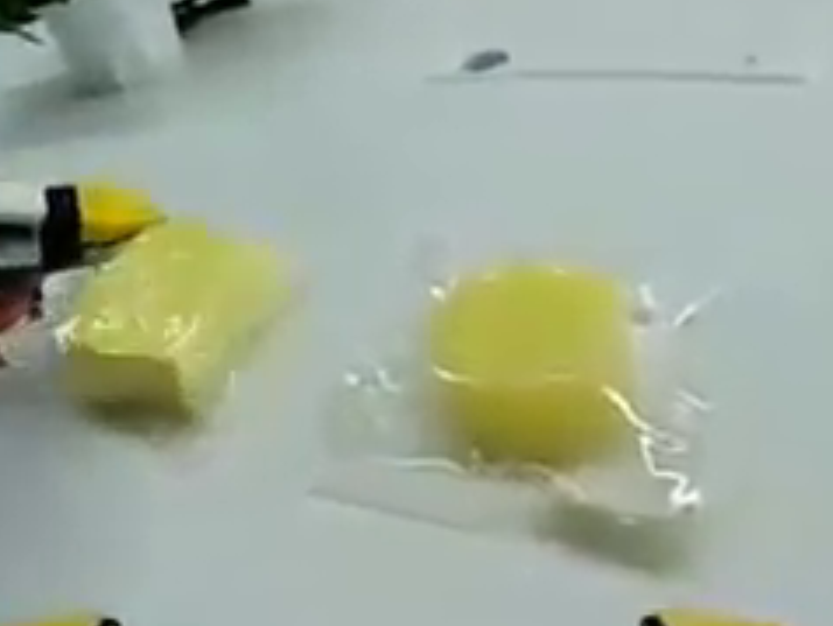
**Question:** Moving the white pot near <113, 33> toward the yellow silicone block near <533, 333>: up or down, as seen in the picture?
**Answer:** down

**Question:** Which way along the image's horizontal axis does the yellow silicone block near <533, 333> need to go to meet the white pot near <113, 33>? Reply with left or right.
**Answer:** left

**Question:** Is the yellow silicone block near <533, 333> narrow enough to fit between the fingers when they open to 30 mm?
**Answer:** no

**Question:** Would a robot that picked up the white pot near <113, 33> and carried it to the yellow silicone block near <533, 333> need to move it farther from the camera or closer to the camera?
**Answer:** closer

